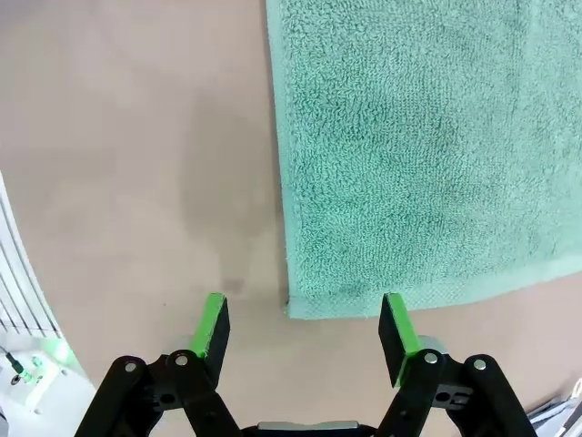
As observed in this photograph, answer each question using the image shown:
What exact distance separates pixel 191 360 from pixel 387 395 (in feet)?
0.554

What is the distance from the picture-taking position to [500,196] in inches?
5.84

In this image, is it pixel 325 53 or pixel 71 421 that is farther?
pixel 71 421

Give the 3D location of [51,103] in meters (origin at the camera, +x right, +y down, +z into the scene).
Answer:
(-0.111, -0.057, 0.115)

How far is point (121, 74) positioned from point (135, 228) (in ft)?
0.234

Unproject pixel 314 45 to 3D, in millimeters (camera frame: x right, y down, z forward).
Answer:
(8, -71, 116)

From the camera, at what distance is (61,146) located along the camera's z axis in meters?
0.124

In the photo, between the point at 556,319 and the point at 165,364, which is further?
the point at 556,319

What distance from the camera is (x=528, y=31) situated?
11.2 cm

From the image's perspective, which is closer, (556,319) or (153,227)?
(153,227)

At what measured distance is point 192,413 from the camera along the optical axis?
7.5 cm

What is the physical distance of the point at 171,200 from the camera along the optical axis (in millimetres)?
140

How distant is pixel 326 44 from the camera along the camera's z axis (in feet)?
0.380

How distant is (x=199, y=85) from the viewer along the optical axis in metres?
0.120

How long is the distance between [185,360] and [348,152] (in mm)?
103

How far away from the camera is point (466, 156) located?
0.139 meters

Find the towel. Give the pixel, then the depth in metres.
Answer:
[409, 155], 0.137 metres

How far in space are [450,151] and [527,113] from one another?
0.052m
